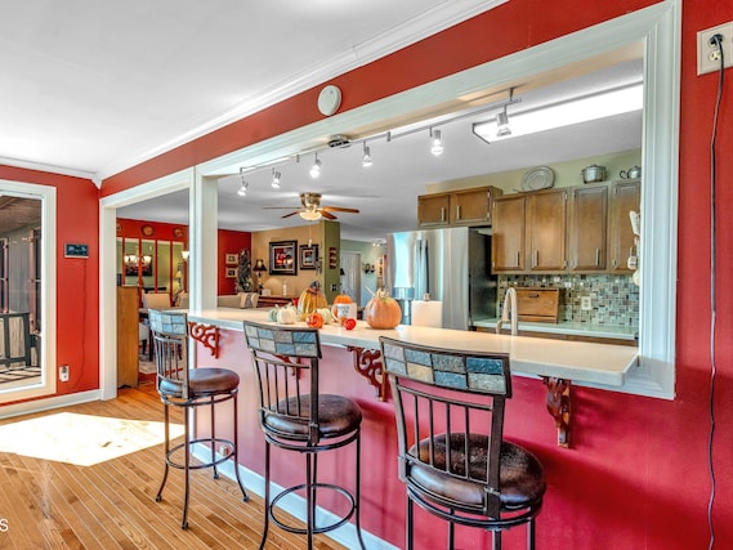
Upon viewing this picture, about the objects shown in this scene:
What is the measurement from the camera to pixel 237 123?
272 centimetres

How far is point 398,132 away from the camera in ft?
9.87

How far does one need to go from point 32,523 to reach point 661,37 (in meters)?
3.41

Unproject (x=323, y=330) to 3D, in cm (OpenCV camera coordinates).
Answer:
(-20, 26, 196)

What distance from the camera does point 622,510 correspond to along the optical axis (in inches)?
53.0

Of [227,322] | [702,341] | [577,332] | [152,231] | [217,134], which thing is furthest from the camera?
[152,231]

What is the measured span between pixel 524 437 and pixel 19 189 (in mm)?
4683

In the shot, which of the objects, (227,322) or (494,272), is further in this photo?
(494,272)

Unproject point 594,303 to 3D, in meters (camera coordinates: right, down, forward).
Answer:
(2.11, 0.26, 3.93)

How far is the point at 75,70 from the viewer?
214 cm

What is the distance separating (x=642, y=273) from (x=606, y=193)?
2.71m

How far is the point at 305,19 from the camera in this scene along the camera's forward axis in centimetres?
175

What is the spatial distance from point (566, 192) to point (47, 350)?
203 inches

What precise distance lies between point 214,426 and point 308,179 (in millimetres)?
2794

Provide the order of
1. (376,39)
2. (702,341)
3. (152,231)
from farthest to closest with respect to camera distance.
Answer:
(152,231) > (376,39) > (702,341)

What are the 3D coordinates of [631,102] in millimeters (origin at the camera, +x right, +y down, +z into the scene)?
(1536, -1001, 2459)

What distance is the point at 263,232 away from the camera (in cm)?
991

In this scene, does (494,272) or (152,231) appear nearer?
(494,272)

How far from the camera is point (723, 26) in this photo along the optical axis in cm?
120

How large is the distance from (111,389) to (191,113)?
10.4ft

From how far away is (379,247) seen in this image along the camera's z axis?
41.1 ft

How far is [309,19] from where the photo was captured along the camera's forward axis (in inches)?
69.1

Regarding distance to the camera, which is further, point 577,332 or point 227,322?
point 577,332
